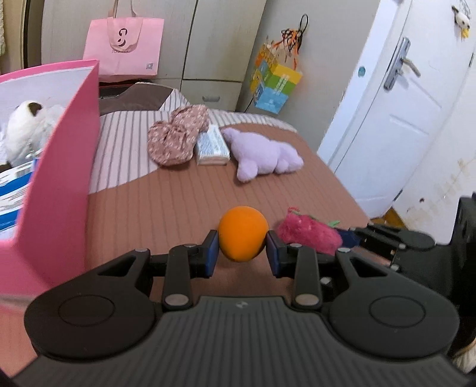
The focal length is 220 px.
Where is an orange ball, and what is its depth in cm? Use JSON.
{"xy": [243, 227], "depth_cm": 14.1}
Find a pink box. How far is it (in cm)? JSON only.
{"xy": [67, 172], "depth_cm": 12.3}
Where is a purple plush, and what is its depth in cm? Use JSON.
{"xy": [258, 155], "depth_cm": 27.8}
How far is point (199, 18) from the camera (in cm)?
78.1
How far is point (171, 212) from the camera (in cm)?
21.7
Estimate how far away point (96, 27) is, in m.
0.553
